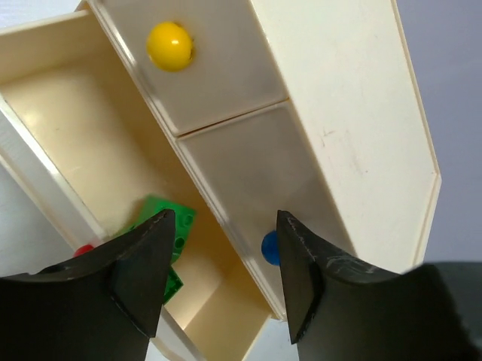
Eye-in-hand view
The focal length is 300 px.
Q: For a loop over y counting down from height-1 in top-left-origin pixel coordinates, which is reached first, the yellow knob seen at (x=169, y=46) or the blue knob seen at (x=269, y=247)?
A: The blue knob.
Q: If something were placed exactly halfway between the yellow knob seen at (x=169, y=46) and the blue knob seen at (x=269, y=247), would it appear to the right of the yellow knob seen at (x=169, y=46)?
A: Yes.
